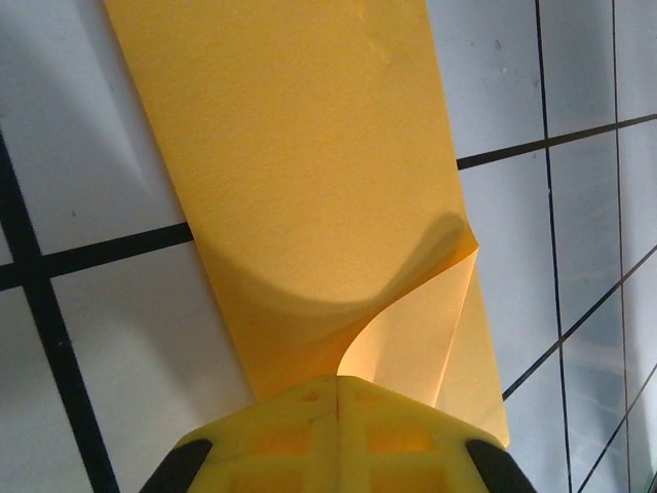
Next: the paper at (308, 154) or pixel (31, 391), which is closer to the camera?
Should be pixel (31, 391).
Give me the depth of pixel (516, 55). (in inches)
7 in from the camera.
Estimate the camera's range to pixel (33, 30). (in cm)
I'd say 7 cm.
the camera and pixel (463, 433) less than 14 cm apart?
Yes.
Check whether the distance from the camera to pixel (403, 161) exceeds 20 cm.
No.
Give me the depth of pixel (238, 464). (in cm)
Estimated at 6 cm.
